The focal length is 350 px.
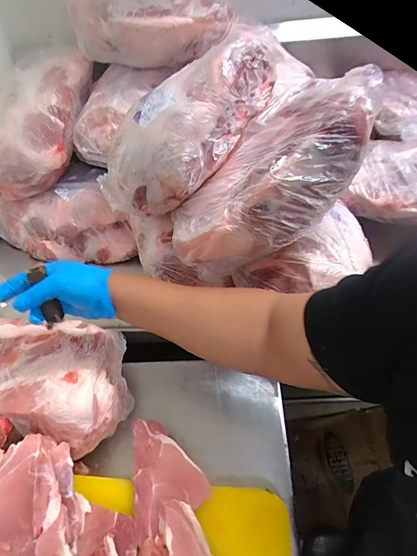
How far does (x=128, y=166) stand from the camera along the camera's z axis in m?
0.493

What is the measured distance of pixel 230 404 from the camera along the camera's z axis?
570 mm

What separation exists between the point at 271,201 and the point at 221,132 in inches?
5.67

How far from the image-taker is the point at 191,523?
0.433 m

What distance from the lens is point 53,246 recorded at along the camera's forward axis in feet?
2.285

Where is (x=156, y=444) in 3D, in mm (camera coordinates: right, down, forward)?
(-75, 241, 499)

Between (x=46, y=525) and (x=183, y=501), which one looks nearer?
(x=46, y=525)

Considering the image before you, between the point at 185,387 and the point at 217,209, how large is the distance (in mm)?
315

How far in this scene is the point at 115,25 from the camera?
59.8 cm

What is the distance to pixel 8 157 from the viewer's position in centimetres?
60.8

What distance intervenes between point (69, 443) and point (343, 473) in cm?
106.5

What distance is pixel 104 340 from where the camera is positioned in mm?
546

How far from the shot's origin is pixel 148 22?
1.922ft

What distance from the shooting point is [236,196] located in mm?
446

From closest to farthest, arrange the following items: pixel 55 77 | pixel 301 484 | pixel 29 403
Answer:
pixel 29 403, pixel 55 77, pixel 301 484

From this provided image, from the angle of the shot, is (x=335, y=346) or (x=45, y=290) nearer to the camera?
(x=335, y=346)

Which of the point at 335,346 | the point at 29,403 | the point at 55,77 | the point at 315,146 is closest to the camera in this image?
the point at 335,346

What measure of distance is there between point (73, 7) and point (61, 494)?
32.90 inches

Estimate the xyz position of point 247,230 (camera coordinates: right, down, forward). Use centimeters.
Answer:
(5.0, -6.2, 44.3)

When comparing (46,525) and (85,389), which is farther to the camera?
(85,389)

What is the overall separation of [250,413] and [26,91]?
70.6cm

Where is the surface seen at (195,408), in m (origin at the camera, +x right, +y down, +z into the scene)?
(-0.021, 0.215, 0.572)

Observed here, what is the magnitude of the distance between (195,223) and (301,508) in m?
1.036
